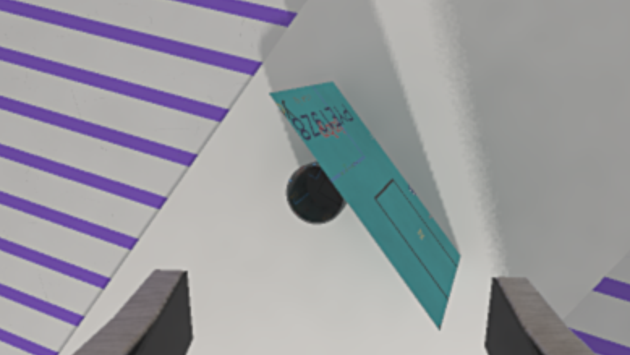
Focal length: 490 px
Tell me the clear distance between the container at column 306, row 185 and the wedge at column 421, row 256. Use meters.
0.008m.

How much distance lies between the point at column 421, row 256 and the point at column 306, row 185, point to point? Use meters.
0.104m.

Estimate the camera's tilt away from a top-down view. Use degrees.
16 degrees.

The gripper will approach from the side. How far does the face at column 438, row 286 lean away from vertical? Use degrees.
11 degrees.

